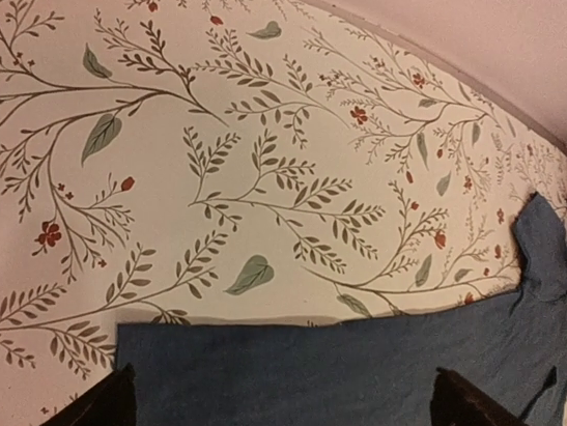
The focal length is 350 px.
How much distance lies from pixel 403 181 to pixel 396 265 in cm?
6.7

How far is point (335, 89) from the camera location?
0.249m

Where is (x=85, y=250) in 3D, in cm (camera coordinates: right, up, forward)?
(-10.4, -1.9, 16.5)

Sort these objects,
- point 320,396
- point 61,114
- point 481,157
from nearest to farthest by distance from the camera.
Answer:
point 61,114 → point 320,396 → point 481,157

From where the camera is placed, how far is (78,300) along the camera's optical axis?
0.161 meters

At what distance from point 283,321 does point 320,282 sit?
0.118 feet

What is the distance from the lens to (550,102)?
0.375 m

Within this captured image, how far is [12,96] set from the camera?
0.497 feet

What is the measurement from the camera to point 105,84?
17.7cm

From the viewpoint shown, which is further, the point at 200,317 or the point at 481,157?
the point at 481,157

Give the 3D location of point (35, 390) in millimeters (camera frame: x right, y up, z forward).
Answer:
(-134, -96, 142)

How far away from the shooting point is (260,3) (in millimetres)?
229

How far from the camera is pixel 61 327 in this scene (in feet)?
0.507

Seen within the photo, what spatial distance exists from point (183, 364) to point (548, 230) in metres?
0.468

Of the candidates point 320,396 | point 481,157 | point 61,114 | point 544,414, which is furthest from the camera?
point 544,414

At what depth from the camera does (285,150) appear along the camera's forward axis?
225 mm

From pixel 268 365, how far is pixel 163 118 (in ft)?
0.524

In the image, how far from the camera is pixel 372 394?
0.773 ft

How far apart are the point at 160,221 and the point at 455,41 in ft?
1.065

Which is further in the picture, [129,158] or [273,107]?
[273,107]

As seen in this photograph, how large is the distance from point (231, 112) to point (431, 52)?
236 millimetres

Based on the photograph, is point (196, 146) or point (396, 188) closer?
point (196, 146)

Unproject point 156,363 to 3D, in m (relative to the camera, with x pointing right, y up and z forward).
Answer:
(-0.070, -0.082, 0.173)
